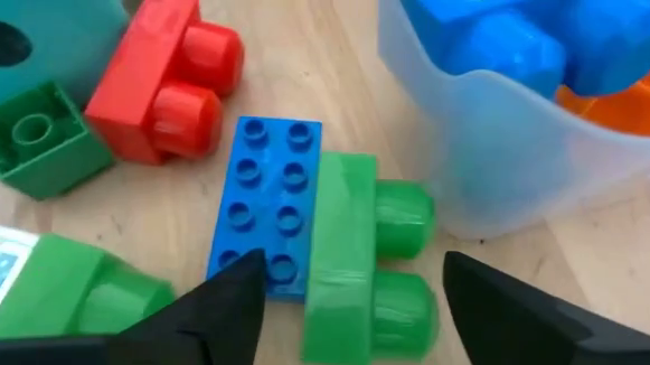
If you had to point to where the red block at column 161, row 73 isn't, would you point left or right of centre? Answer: right
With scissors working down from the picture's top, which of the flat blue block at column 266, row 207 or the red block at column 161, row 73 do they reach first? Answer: the red block
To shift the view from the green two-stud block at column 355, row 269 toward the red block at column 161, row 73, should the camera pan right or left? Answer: left
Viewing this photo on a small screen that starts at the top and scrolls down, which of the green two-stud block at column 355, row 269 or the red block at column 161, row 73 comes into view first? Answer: the red block
